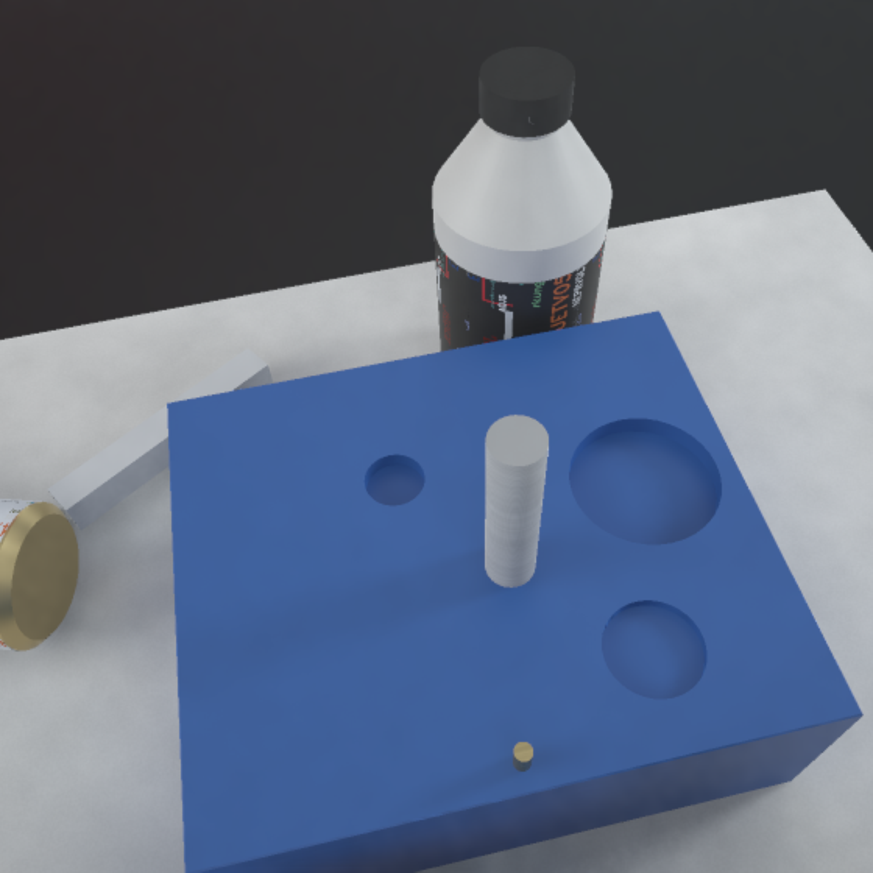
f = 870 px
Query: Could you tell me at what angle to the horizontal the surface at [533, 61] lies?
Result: 0°
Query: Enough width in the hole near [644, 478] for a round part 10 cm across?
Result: no
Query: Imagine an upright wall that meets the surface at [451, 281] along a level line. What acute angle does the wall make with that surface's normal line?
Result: 90°
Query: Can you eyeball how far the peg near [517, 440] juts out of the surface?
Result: 6 cm
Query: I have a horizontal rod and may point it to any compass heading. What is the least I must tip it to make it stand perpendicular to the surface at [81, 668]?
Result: 90°
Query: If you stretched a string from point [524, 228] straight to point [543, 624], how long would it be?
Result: 13 cm
